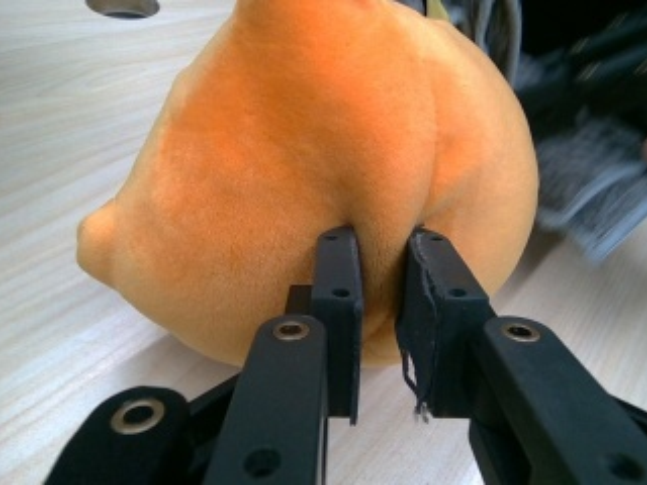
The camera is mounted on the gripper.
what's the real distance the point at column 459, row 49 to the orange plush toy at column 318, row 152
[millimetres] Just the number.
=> 48
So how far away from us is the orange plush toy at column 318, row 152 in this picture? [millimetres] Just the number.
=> 98
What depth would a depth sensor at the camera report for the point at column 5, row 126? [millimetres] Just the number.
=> 224
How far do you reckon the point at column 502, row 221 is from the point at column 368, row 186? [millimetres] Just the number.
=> 48
